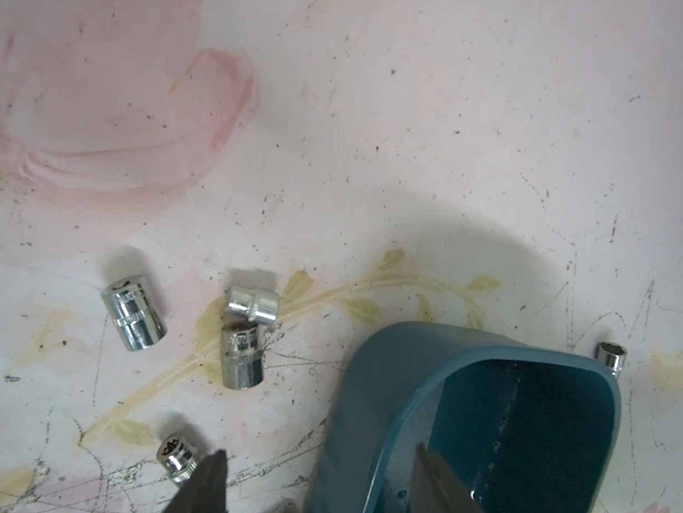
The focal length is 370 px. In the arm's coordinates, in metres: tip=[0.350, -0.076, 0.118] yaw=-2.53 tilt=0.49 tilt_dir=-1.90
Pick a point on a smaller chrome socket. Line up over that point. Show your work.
Smaller chrome socket: pixel (256, 305)
Going straight down, the gripper lands at: (248, 348)
Offset right in the picture ~ 0.005 m
Offset up in the picture ~ 0.019 m
Picture right, in the arm's axes = (cos(yaw), sin(yaw)) = (cos(-2.53), sin(-2.53)) = (-0.819, -0.574)
Picture up, in the arm's axes = (-sin(yaw), cos(yaw)) = (0.574, -0.819)
Move = offset right * picture right + offset up * picture up = 0.005 * (-0.819, -0.574) + 0.019 * (0.574, -0.819) = (0.007, -0.018) m
Goal = tip + move = (0.350, -0.076) + (0.007, -0.018) = (0.357, -0.094) m
Distance to move = sqrt(0.007**2 + (-0.018)**2) = 0.019 m
Lined up already (within 0.02 m)? 0.019 < 0.02, so yes
